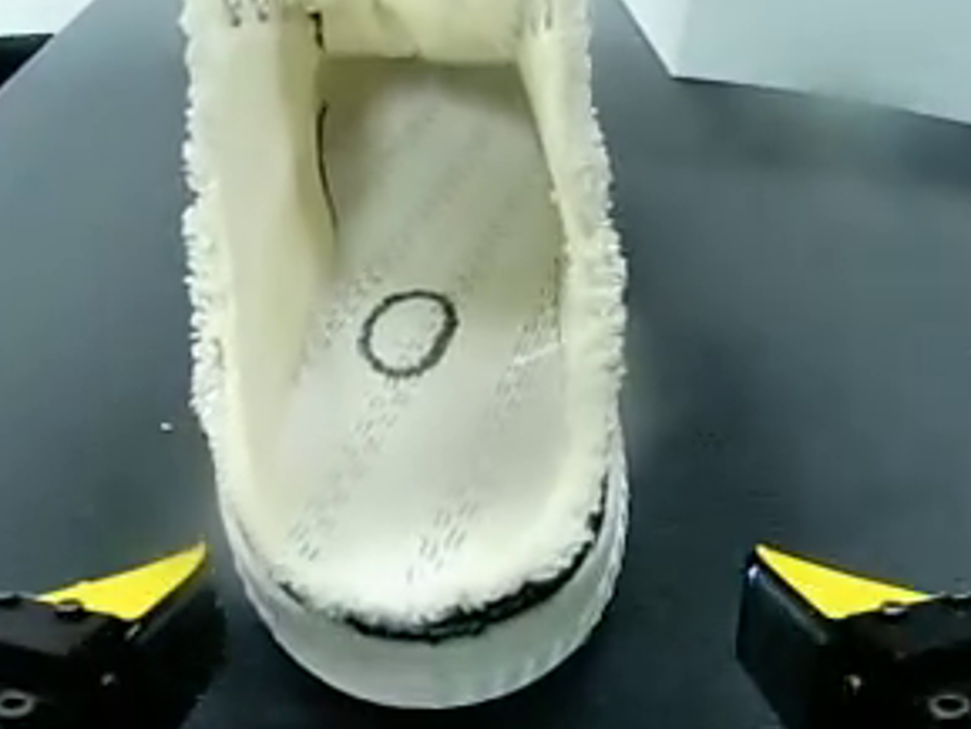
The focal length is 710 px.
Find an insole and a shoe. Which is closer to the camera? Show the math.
Insole: at (428, 404), depth ≈ 15.5 cm
Shoe: at (404, 270), depth ≈ 19.1 cm
Compare the depths: 15.5 < 19.1
Closer to the camera: insole
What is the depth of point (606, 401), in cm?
11.0
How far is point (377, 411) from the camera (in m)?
0.153
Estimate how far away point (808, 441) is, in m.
0.166
